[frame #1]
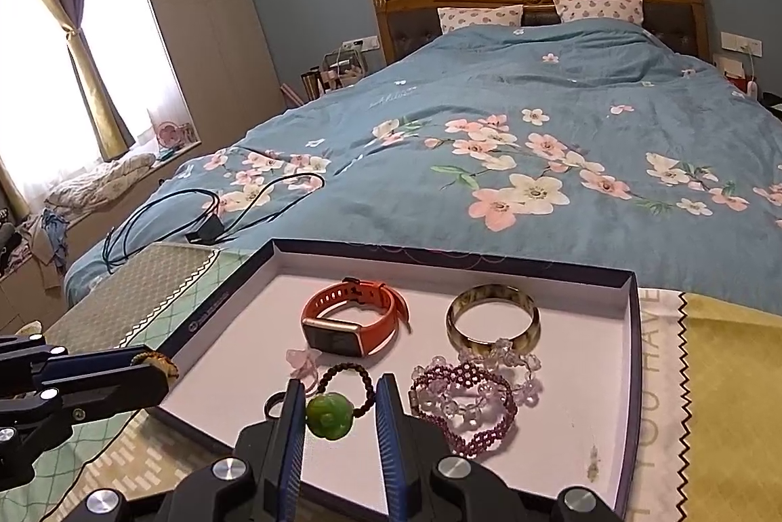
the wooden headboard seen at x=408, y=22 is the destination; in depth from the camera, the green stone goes farther
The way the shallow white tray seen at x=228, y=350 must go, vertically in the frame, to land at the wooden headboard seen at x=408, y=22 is up.
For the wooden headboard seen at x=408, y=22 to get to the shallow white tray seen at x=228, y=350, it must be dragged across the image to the left.
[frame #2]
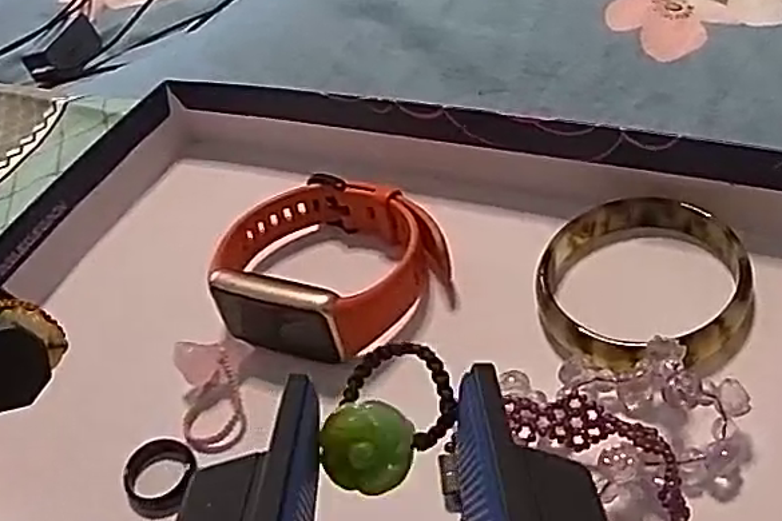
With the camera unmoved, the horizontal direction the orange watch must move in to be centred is right.
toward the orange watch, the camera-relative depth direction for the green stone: farther
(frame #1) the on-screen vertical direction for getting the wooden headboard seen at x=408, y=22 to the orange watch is down
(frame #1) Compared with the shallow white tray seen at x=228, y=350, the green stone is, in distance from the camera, closer.
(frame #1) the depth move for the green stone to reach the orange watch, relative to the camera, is farther
